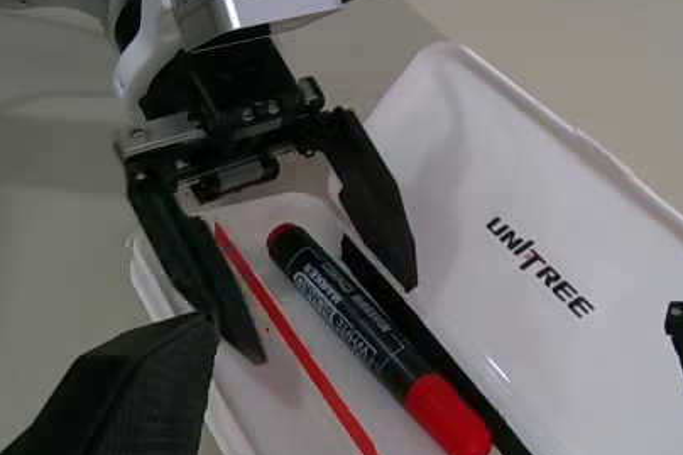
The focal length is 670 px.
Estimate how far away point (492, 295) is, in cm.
26.8
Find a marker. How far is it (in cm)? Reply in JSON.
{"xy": [431, 401], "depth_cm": 24.5}
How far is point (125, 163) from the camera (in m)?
0.220
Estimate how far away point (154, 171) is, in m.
0.224
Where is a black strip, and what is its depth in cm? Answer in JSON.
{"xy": [511, 447], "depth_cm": 24.6}
